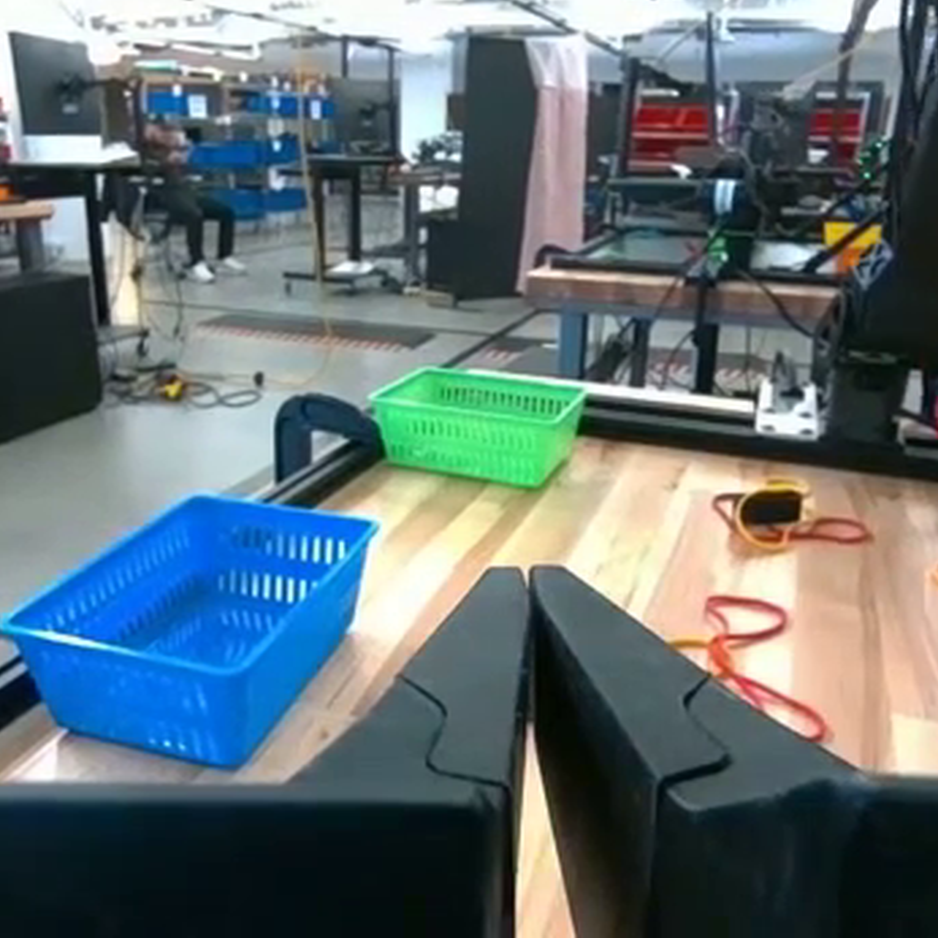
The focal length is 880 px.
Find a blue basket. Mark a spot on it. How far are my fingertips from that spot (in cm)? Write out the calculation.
Where the fingertips would meet: pixel (534, 611), depth ≈ 11.0 cm
Blue basket: pixel (226, 622), depth ≈ 46.5 cm
Ahead = object depth - fingertip depth = 46.5 - 11.0 = 35.5 cm
Right of the fingertips ≈ -13.0 cm
Down from the fingertips ≈ 6.8 cm
Total distance = √(ahead² + right² + down²) = √(35.5² + (-13.0)² + 6.8²) = 38.4 cm
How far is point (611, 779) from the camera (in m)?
0.069
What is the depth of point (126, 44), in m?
4.426
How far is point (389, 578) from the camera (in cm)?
52.1
